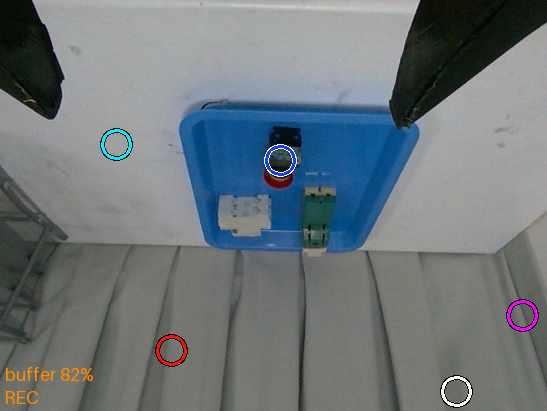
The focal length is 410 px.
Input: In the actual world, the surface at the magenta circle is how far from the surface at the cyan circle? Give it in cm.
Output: Approximately 69.3cm
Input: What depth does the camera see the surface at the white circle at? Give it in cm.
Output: Approximately 61.6cm
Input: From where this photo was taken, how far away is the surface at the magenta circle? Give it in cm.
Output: Approximately 68.4cm
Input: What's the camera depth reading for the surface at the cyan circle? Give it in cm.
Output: Approximately 51.0cm
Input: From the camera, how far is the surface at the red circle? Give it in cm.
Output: Approximately 62.6cm
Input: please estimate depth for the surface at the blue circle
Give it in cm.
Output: Approximately 47.8cm
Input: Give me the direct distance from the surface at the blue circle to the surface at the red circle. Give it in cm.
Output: Approximately 35.7cm
